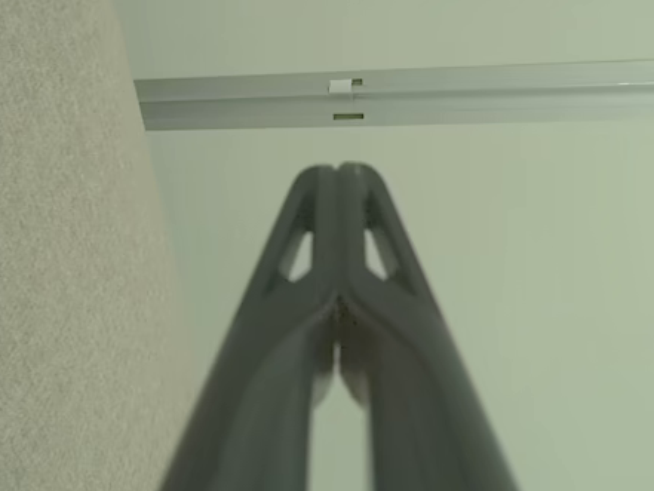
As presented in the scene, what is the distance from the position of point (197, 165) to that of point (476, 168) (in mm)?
326

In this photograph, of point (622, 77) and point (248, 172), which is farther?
point (248, 172)

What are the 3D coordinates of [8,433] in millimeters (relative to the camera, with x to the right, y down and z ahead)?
(-121, 71, 281)

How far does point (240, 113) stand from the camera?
2.589 ft

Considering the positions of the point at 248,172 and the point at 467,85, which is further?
the point at 248,172

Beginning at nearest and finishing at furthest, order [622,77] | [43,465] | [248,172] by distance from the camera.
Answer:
[43,465] < [622,77] < [248,172]

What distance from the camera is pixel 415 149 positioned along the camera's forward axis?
809 mm

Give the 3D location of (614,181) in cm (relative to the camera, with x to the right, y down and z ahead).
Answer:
(32.7, -7.4, 81.4)

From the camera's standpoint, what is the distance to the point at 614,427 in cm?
109.5

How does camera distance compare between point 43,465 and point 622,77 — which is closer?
point 43,465

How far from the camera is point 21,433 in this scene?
29.2cm

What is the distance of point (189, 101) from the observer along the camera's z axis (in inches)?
30.86

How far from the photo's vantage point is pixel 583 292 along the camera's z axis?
0.928 m

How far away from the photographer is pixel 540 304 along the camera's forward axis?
948mm

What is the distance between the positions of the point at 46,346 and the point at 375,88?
527 mm

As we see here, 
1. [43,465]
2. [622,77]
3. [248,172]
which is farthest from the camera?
[248,172]

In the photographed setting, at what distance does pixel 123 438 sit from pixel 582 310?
2.305 feet

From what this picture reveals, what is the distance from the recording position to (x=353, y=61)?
0.738 m

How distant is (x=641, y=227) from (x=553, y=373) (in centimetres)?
26.8

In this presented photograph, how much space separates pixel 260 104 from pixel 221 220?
0.182 metres

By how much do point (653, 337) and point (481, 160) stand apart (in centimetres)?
36.9

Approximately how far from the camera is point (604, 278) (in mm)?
909

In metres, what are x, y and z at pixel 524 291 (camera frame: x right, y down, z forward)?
(0.253, 0.055, 0.934)
